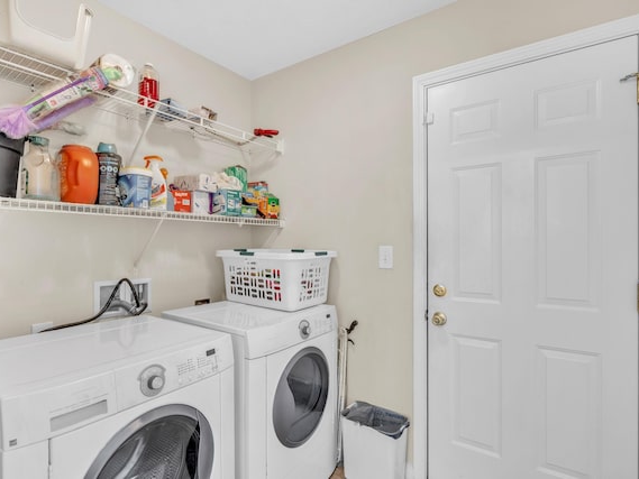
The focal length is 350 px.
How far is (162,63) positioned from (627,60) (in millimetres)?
2184

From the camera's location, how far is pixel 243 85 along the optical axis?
249 centimetres

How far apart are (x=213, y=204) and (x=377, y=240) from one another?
0.95m

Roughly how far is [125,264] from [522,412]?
202 centimetres

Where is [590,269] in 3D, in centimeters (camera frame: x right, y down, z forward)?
(110, 12, 146)

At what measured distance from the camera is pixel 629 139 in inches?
54.3

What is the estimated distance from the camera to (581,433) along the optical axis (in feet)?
4.83

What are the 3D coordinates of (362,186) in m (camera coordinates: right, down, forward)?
(0.24, -0.30, 2.03)

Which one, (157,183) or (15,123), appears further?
(157,183)

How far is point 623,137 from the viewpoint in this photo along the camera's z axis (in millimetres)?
1388

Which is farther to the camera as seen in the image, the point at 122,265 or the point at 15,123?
the point at 122,265

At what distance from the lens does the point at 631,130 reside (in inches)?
54.1

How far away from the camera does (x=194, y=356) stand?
1249 mm

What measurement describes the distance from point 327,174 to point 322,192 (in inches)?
4.4

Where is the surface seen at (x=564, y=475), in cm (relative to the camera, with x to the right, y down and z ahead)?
(104, 100, 151)

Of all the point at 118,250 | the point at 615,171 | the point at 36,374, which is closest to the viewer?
the point at 36,374

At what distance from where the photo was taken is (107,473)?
1.01 metres

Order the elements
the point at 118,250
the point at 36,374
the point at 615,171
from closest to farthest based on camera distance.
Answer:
the point at 36,374, the point at 615,171, the point at 118,250

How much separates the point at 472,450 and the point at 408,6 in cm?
220

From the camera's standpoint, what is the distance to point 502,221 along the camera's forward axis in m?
1.63

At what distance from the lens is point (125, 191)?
1.53 metres

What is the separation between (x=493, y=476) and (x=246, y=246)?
1.90 m

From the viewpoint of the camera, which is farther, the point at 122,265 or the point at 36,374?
the point at 122,265
